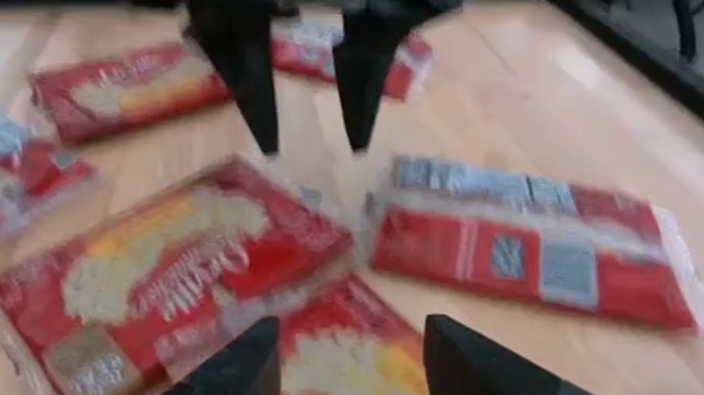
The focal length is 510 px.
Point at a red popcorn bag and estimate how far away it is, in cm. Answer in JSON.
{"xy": [511, 235], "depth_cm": 27.6}
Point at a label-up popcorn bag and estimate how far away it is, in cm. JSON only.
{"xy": [304, 40], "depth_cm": 45.8}
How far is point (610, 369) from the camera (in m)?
0.229
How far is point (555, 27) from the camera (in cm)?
51.8
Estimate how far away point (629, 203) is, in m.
0.308
